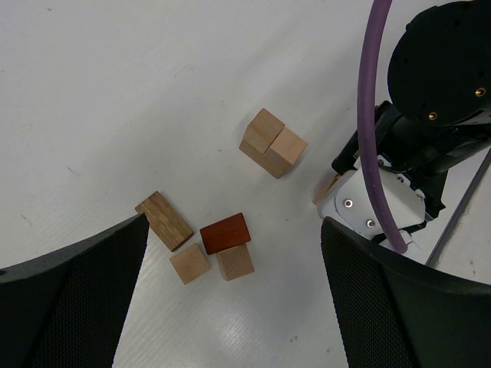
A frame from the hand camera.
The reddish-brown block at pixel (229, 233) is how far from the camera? About 30.5 cm.
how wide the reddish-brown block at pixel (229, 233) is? Maybe 2.9 cm.
